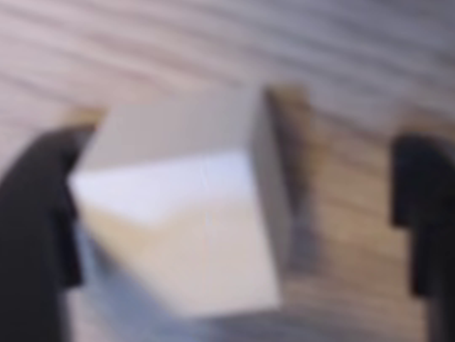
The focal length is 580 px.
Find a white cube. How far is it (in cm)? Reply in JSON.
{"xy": [194, 199], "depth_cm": 9.4}
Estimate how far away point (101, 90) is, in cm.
10.9
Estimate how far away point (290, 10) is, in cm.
10.4
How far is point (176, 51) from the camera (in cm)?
10.6
